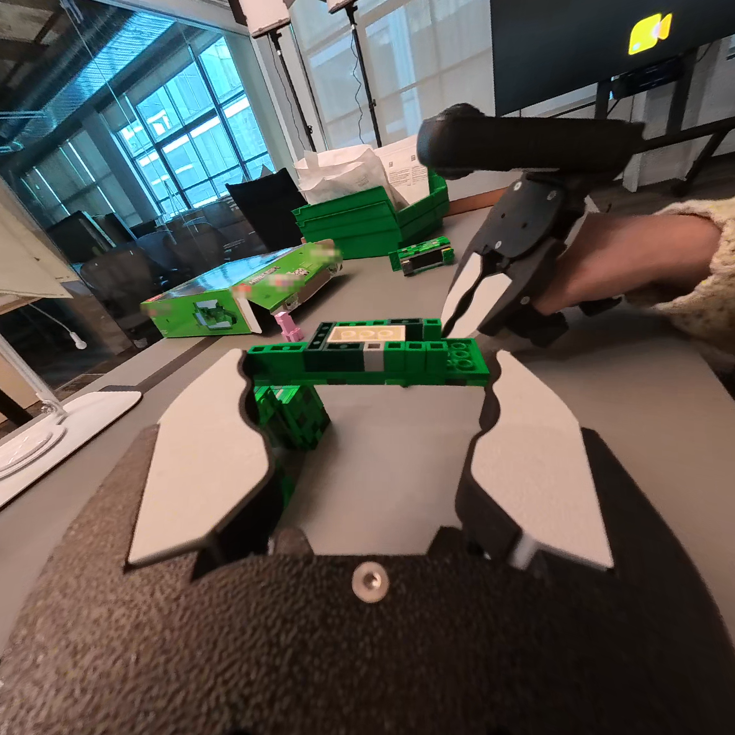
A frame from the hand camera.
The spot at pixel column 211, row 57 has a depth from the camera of 3.69 m.
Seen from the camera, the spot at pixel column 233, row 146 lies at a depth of 4.22 m.
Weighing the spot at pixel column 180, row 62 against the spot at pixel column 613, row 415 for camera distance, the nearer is the spot at pixel column 613, row 415.
